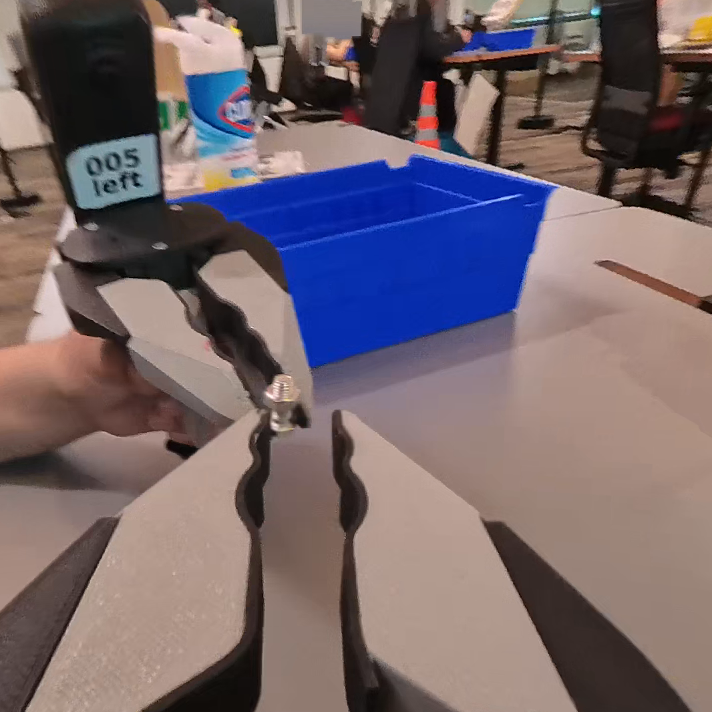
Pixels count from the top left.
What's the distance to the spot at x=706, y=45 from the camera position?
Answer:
Roughly 281.0 centimetres from the viewpoint.
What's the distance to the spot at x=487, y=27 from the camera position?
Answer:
Roughly 477.0 centimetres from the viewpoint.
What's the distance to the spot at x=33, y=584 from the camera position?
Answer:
Roughly 7.1 centimetres from the viewpoint.
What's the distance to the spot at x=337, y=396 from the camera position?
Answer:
Roughly 40.5 centimetres from the viewpoint.
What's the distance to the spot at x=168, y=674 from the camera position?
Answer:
Roughly 5.9 centimetres from the viewpoint.
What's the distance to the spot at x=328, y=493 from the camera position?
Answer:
Roughly 30.9 centimetres from the viewpoint.
